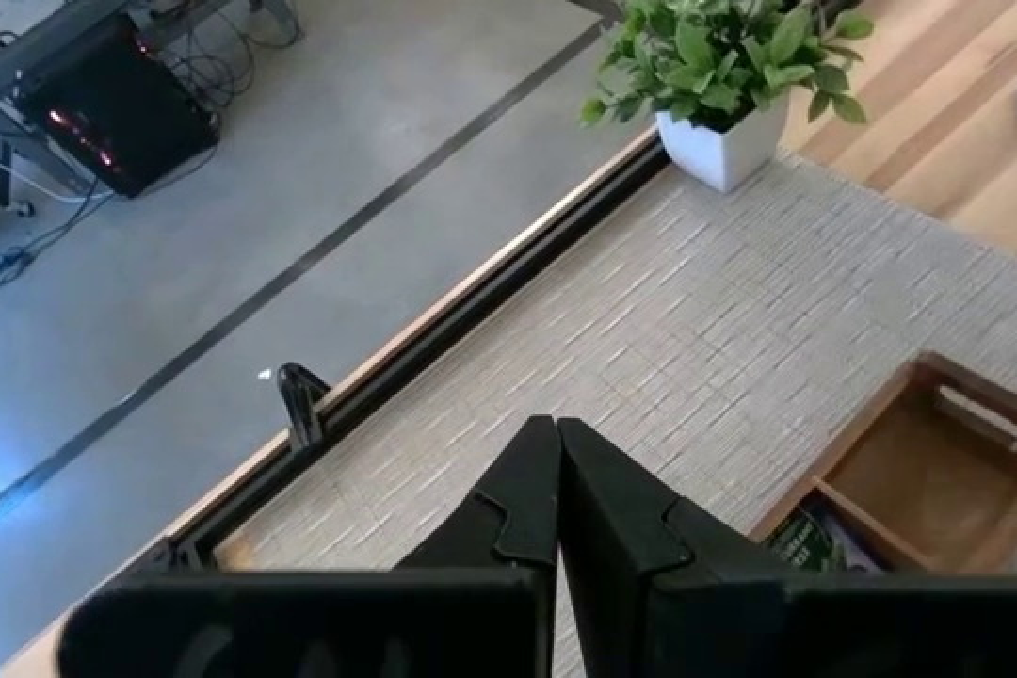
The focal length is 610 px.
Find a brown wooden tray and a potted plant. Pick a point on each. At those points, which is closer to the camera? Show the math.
Brown wooden tray: at (950, 462), depth ≈ 31.3 cm
Potted plant: at (707, 59), depth ≈ 35.2 cm
Comparison: 31.3 < 35.2
Closer: brown wooden tray
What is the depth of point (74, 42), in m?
2.154
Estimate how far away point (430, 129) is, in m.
2.138
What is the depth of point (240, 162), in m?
2.423
